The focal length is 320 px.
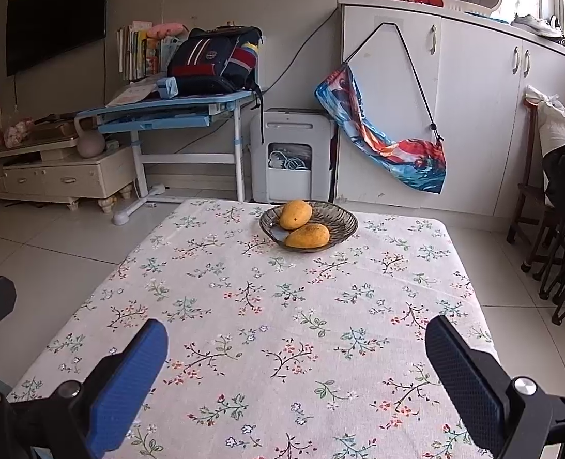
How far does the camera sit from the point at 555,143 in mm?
875

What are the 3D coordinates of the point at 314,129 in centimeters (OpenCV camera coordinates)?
(13.1, -42.3, 129.9)

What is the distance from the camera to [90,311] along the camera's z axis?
33.6 cm

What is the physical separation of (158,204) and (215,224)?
1.25 metres

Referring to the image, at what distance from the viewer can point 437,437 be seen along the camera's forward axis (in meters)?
0.20

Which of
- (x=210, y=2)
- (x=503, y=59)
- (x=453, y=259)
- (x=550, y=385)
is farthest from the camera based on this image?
(x=210, y=2)

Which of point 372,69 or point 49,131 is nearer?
point 372,69

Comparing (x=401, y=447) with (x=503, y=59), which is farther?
(x=503, y=59)

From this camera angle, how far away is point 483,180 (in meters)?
1.24

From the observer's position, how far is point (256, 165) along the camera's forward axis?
1428mm

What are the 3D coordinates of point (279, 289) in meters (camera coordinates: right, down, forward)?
(-0.003, 0.074, 0.389)

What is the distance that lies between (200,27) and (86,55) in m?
0.84

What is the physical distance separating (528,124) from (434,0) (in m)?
0.79

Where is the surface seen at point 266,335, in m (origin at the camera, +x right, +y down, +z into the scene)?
(-0.017, 0.112, 0.322)

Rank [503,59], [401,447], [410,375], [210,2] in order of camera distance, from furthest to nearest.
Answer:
[210,2] > [503,59] > [410,375] > [401,447]

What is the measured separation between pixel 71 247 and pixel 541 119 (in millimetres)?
2209

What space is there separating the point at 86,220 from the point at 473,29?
6.797 feet

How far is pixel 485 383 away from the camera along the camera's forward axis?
0.206 ft

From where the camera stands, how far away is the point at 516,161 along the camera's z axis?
114.7 cm

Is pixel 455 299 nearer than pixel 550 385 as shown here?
Yes

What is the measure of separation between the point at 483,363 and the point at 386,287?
325 mm

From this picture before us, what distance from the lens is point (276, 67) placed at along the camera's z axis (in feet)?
4.63

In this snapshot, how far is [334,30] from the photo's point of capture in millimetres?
1269
